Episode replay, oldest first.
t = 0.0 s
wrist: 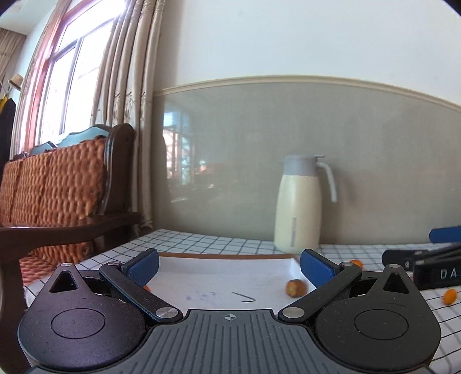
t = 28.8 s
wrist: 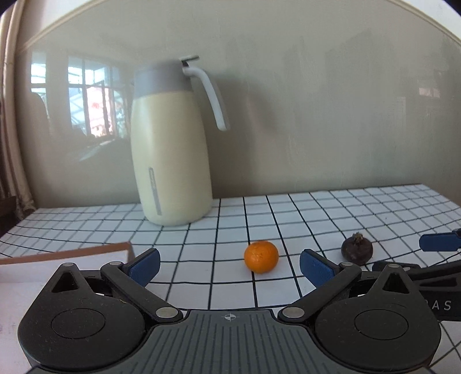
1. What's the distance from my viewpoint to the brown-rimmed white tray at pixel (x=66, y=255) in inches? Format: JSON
{"value_in": 8.2}
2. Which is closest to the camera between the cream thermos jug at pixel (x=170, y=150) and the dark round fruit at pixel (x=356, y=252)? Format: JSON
{"value": "dark round fruit"}
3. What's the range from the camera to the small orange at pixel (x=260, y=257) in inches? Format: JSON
{"value_in": 9.0}
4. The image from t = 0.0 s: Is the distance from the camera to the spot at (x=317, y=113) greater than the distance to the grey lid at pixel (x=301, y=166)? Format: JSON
{"value": true}
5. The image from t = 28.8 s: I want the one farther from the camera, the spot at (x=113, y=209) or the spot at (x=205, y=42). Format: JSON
{"value": "spot at (x=113, y=209)"}
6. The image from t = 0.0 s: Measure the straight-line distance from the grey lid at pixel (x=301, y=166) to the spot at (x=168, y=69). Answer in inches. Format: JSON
{"value_in": 28.0}
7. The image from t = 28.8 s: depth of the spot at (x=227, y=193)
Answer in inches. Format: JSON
{"value_in": 19.0}
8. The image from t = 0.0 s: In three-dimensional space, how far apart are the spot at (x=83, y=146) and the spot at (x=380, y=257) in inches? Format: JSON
{"value_in": 43.9}
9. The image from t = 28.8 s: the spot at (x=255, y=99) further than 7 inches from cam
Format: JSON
{"value": true}
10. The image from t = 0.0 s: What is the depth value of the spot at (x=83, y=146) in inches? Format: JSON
{"value_in": 27.9}
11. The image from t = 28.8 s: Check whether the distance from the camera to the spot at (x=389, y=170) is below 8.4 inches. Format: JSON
{"value": false}
